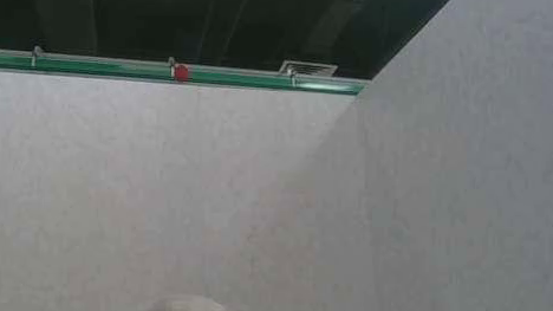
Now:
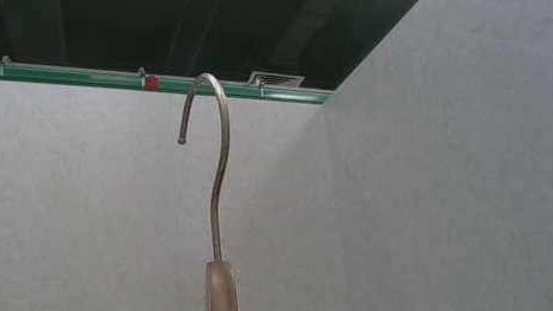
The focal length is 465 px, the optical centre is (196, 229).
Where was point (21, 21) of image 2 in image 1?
[53, 11]
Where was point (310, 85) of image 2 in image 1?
[344, 74]
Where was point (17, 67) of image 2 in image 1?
[48, 58]
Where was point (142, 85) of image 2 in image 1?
[171, 76]
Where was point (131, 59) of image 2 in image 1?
[163, 48]
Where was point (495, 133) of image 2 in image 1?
[540, 131]
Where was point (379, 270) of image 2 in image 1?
[410, 270]
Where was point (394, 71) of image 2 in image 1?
[431, 64]
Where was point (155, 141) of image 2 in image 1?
[182, 135]
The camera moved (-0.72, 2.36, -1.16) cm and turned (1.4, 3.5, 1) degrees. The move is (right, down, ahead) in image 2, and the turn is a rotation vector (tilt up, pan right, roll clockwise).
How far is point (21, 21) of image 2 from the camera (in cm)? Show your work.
Match in image 1: (53, 11)
Lens distortion: small
With the camera's turn undone = (53, 11) rotated by (-1.4, -3.5, -1) degrees = (19, 23)
Parallax in x = 19 − 21 = -2 px, too small to triangulate
Depth ≈ 359.1 cm
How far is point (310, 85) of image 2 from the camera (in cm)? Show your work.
Match in image 1: (344, 74)
Lens distortion: small
With the camera's turn undone = (344, 74) rotated by (-1.4, -3.5, -1) degrees = (310, 87)
Parallax in y = 87 − 85 = 2 px, too small to triangulate
Depth ≈ 514.8 cm
